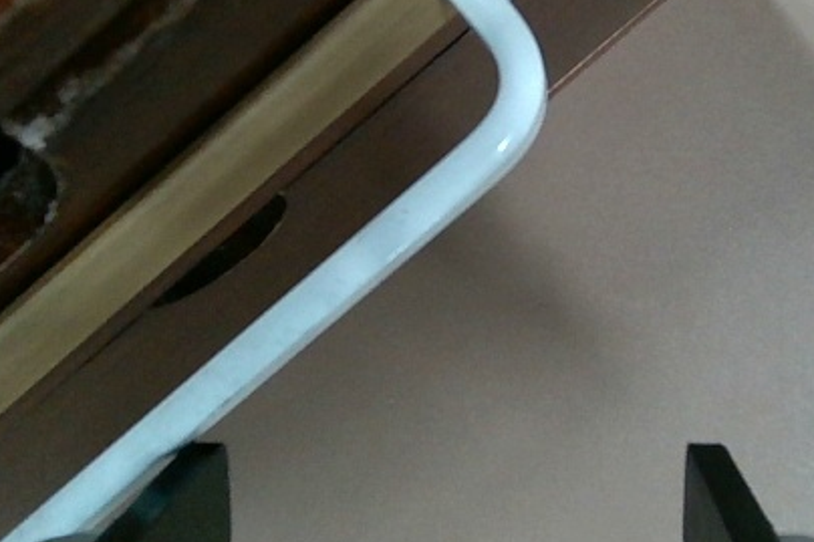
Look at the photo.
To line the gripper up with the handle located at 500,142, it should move 10 millimetres right and 73 millimetres up.
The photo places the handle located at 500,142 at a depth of 127 millimetres.
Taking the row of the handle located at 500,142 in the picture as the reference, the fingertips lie below it.
